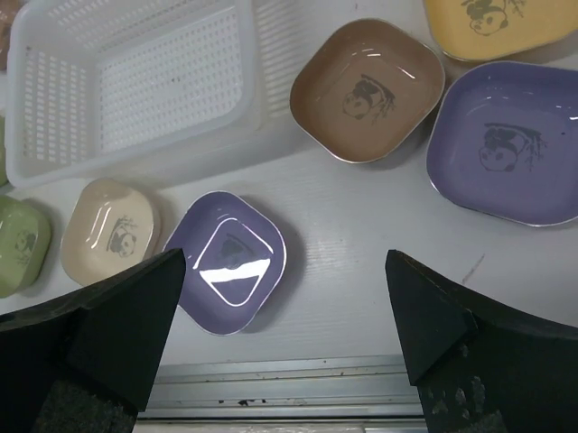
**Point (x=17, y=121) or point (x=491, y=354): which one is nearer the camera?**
point (x=491, y=354)

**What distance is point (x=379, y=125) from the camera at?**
39.2 cm

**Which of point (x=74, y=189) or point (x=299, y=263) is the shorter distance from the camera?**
point (x=299, y=263)

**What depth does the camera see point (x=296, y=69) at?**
43.8 cm

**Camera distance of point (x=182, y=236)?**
43.5 cm

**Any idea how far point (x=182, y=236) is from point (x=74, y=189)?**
23.2 cm

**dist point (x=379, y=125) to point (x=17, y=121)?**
45.7 cm

